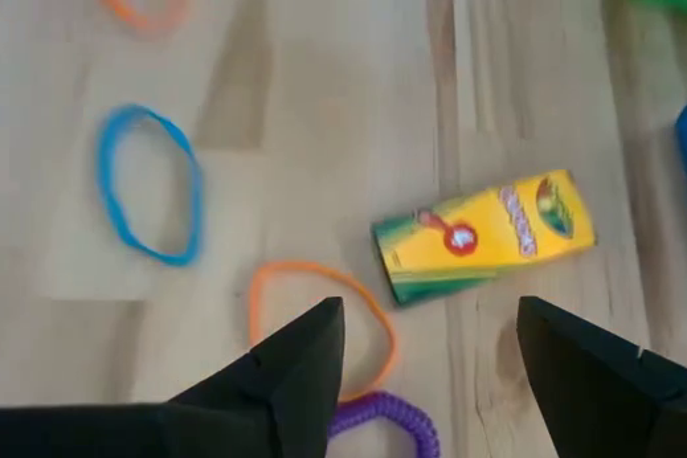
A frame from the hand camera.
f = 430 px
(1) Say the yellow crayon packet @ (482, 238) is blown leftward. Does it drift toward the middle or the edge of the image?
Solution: the middle
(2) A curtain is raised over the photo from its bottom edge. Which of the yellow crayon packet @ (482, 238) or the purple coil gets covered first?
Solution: the purple coil
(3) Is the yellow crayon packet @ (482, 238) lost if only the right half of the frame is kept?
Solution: no
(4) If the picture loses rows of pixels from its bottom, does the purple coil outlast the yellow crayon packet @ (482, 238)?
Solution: no
